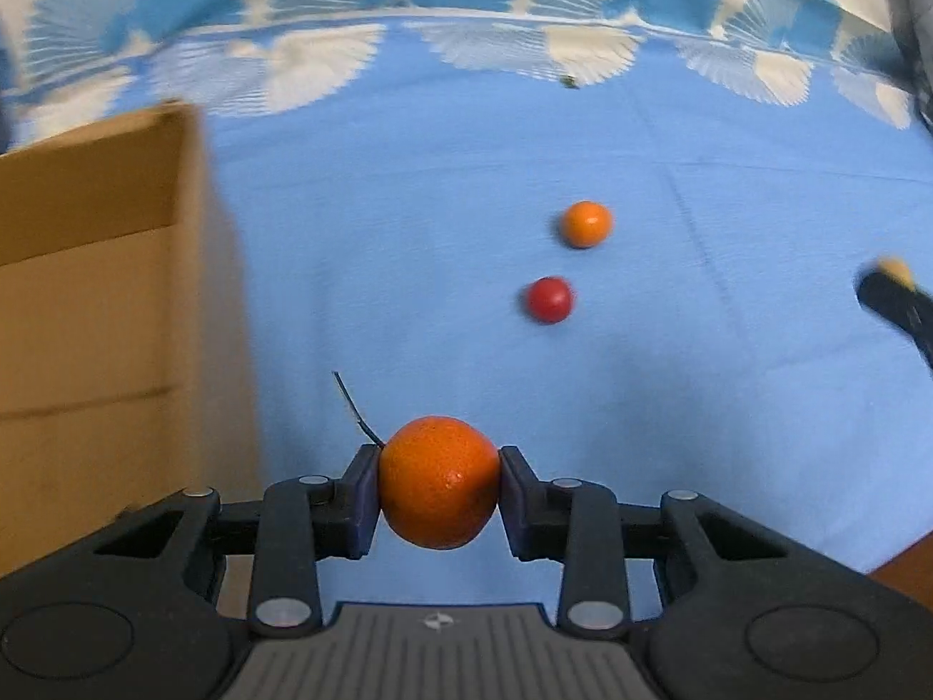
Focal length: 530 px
The blue sheet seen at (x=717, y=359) sits 35 cm from the camera.
A grasp on the red fruit seen at (x=550, y=295) requires a jaw opening of about 3 cm.
The distance between the lens and the red fruit seen at (x=550, y=295) is 35 cm.
